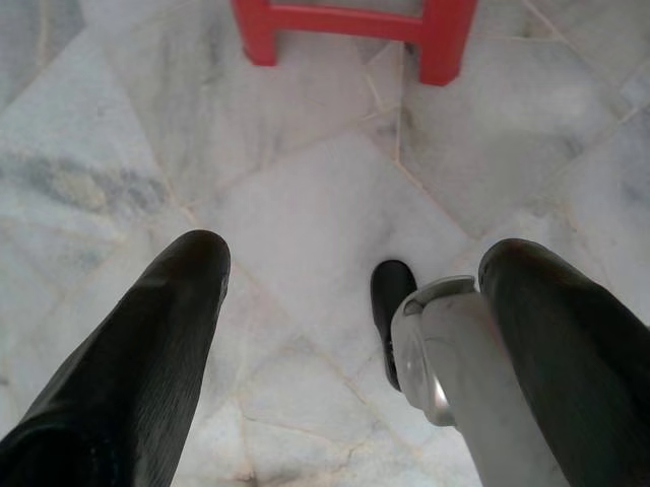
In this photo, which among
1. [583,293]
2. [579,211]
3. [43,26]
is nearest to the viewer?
[583,293]

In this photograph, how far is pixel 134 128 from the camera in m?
0.68

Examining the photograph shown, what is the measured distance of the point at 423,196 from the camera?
24.92 inches

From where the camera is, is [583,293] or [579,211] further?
[579,211]

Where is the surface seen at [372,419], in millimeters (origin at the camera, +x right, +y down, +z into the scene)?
(68, 271, 633)

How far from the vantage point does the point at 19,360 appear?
692mm

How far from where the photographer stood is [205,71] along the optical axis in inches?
26.33

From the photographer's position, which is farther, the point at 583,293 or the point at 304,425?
the point at 304,425

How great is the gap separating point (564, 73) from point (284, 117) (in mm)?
433

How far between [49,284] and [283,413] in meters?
0.45

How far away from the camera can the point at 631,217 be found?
2.006 ft

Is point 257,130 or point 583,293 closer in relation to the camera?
point 583,293

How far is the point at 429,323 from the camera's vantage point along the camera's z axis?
27.5 cm

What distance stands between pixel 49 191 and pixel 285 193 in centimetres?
40.6

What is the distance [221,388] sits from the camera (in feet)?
2.16

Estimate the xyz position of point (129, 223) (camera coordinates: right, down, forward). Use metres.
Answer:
(-0.325, -0.032, 0.675)

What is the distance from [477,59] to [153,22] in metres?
0.53

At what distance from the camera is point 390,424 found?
0.63m

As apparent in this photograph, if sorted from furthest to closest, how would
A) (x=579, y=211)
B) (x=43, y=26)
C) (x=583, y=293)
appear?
(x=43, y=26)
(x=579, y=211)
(x=583, y=293)

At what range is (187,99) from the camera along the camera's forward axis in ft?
2.20

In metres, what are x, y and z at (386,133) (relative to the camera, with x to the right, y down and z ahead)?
(0.091, -0.170, 0.640)

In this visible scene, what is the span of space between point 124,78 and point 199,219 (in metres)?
0.27

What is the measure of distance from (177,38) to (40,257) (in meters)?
0.43
